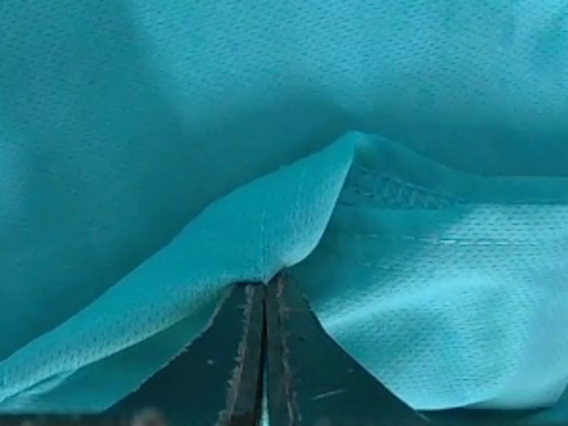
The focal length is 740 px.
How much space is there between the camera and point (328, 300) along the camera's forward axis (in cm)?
15.6

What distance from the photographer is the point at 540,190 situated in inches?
6.66

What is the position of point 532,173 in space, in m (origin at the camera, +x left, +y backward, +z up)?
(-0.062, -0.184, 0.010)

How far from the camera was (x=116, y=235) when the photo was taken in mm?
170

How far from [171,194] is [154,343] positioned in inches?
1.33

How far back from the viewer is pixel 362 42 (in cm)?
15.9

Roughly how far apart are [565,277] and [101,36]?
11.6cm

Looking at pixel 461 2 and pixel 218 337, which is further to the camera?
pixel 461 2

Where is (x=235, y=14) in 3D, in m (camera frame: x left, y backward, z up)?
(0.010, -0.150, 0.040)

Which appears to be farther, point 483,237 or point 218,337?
point 483,237

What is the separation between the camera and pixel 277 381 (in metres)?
0.093

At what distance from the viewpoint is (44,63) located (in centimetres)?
14.8

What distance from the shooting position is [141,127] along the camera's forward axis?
0.159 metres

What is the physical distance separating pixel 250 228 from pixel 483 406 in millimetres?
91

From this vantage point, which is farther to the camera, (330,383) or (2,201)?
(2,201)

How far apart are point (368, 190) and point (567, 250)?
48mm

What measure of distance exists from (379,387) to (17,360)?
98 mm

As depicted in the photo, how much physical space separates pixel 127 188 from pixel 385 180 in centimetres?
5.7

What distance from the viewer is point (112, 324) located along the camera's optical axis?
15.2cm

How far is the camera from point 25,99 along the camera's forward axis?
150 millimetres

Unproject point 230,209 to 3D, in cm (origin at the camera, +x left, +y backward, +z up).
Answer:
(1.2, -15.9, 0.1)
